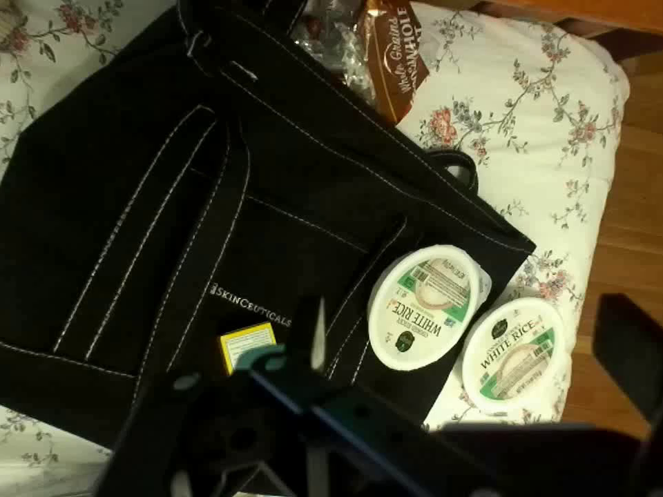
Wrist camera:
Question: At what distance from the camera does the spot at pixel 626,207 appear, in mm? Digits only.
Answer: 1322

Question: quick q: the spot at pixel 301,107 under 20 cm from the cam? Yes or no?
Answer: No

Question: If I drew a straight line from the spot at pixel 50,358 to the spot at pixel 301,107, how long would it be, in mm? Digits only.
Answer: 305

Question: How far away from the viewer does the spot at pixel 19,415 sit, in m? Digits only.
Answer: 0.479

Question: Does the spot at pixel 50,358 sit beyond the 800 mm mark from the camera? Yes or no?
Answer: No

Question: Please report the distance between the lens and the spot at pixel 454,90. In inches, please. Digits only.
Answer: 19.5

